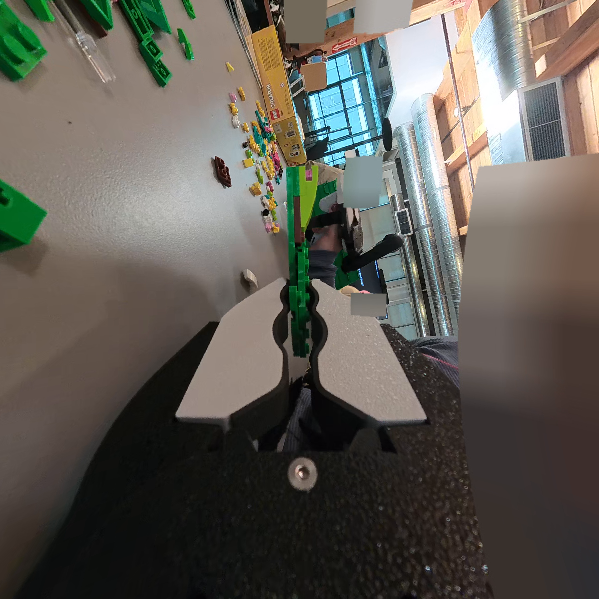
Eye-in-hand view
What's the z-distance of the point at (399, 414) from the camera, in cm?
That's 6.4 centimetres.
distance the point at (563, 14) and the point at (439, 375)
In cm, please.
Approximately 444.9 centimetres.
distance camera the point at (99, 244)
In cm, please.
Roughly 7.6 centimetres from the viewpoint.
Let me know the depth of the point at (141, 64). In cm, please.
It's 12.0 centimetres away.
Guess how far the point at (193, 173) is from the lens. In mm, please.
It's roughly 147 millimetres from the lens.
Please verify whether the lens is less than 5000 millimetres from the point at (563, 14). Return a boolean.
True
